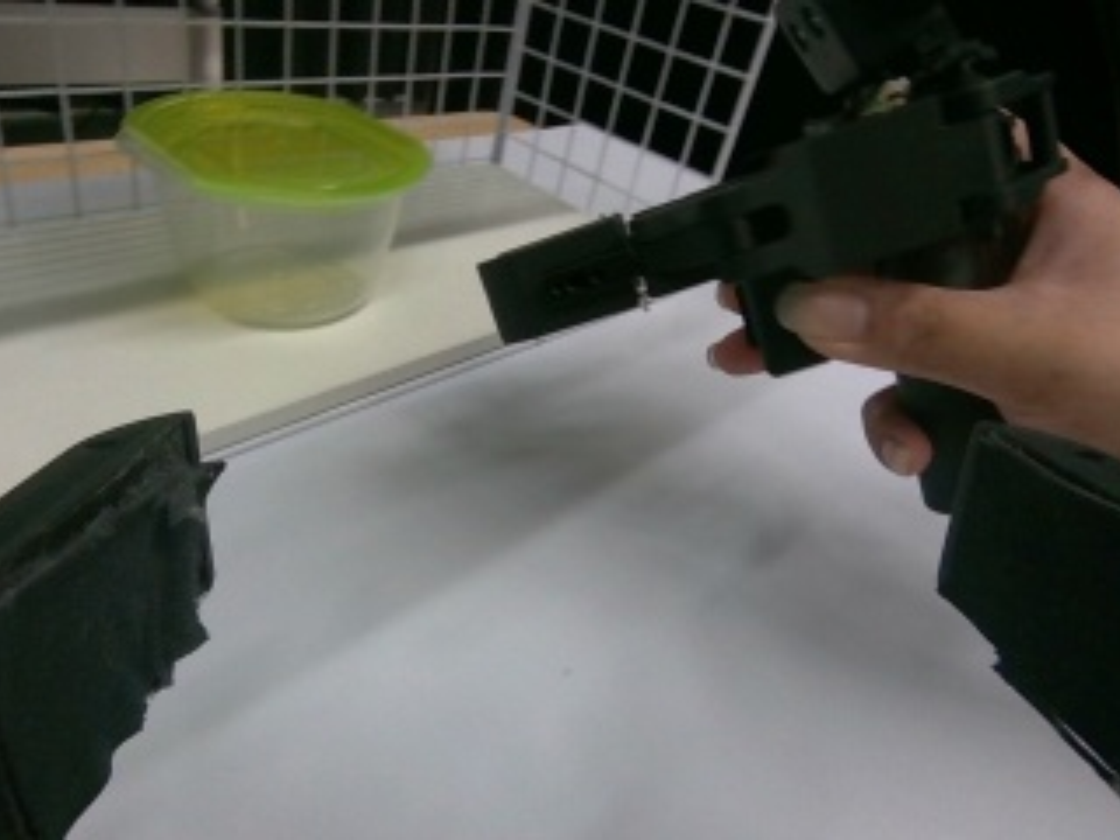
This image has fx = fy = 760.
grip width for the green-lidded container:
0.099 m
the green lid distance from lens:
0.299 m
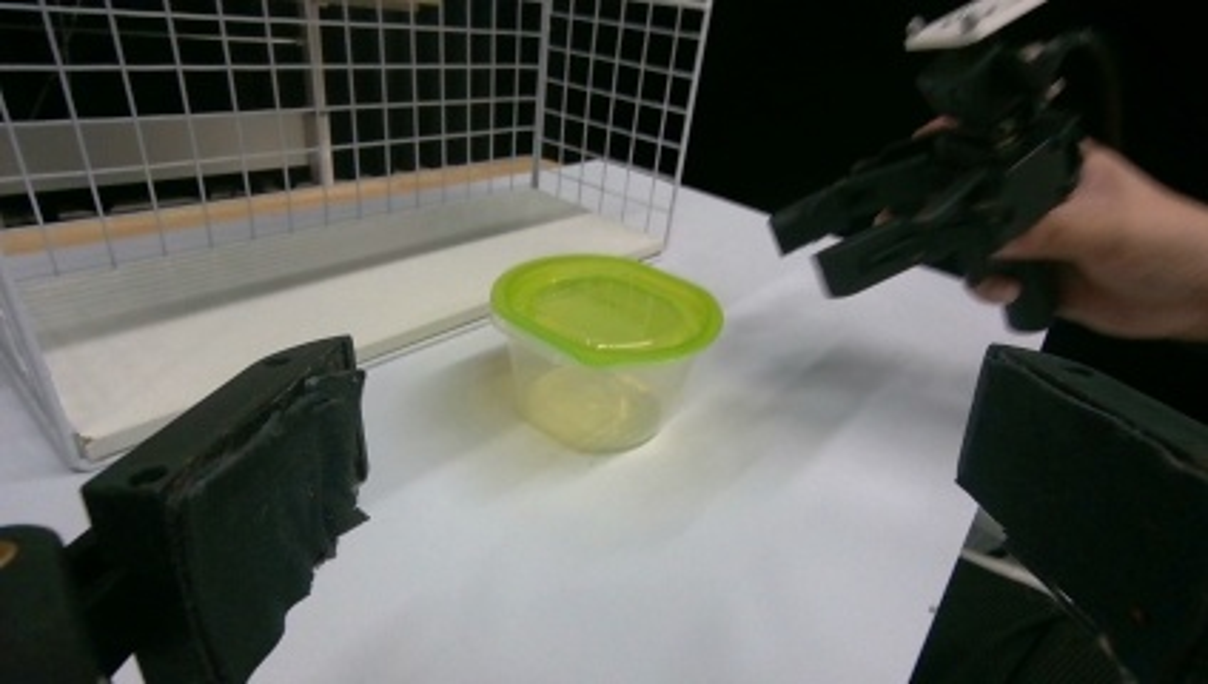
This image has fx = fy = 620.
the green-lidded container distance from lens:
0.307 m
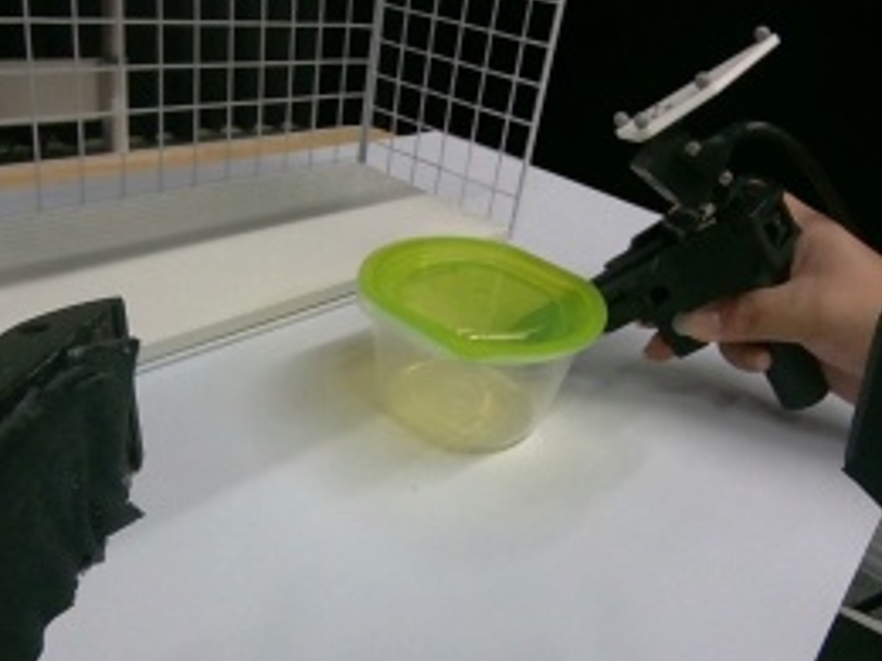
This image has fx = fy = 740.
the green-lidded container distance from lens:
0.359 m
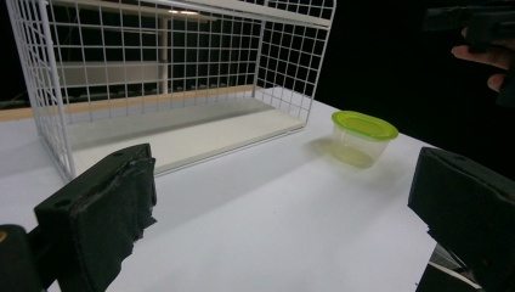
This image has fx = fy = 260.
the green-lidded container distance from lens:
0.380 m
